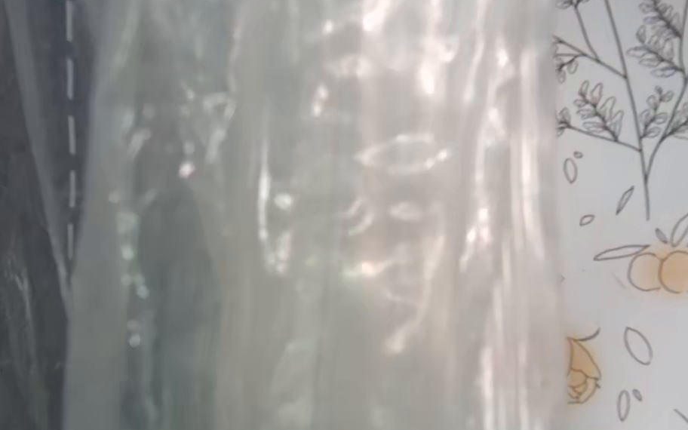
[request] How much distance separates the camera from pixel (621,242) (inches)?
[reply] 5.5
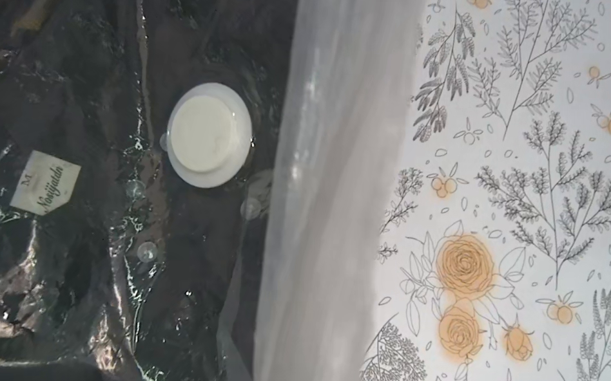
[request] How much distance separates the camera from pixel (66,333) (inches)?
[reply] 7.7
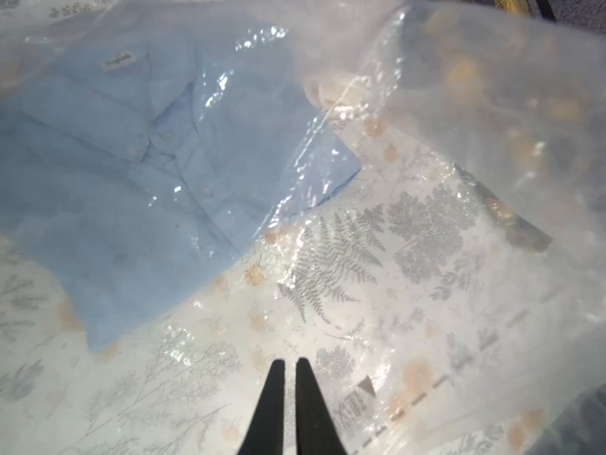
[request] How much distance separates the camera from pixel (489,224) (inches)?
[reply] 14.3
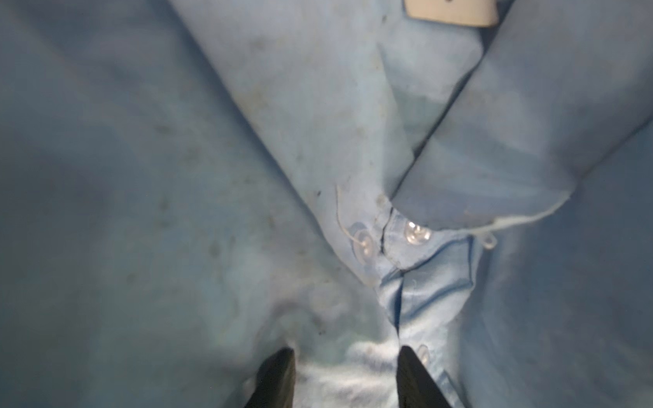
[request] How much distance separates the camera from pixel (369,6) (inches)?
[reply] 2.9
